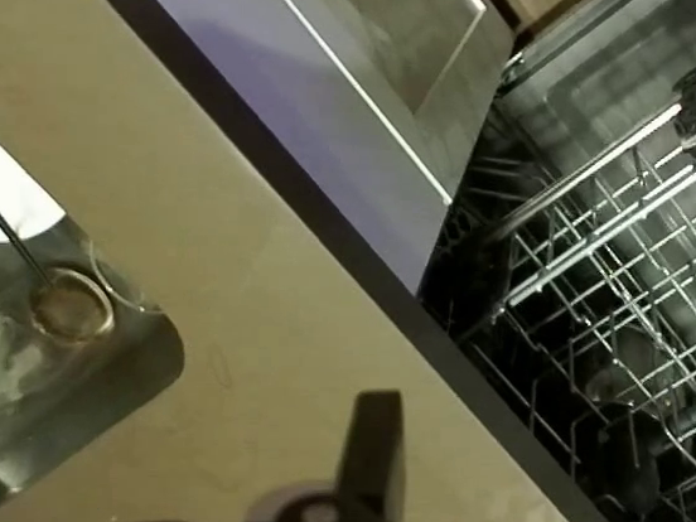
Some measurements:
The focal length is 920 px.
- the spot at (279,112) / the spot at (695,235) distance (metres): 0.40
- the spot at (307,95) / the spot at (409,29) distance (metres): 0.27
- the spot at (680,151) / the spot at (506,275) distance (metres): 0.19
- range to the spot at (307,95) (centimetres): 54
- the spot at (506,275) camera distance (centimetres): 65
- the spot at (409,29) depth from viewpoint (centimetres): 78
